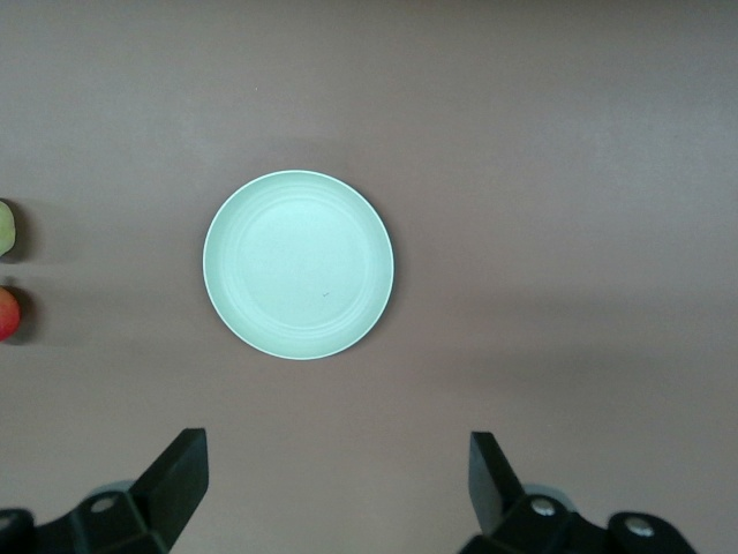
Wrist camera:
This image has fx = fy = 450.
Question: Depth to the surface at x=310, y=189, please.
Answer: around 524 millimetres

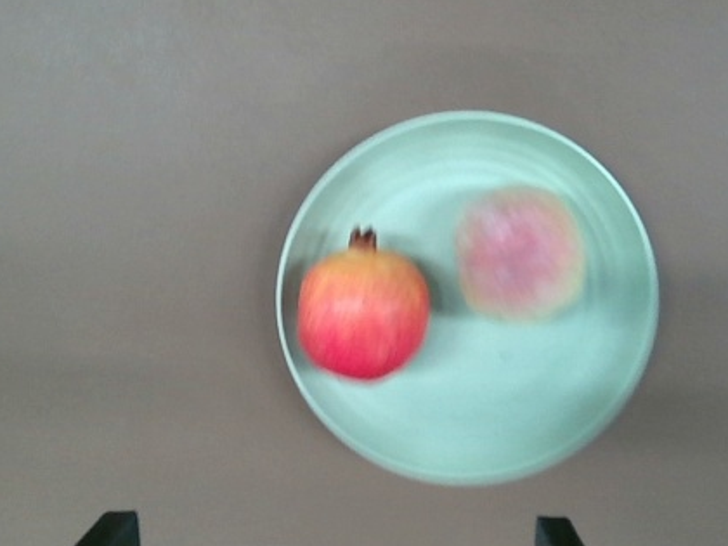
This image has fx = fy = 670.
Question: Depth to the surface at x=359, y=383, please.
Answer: around 430 millimetres

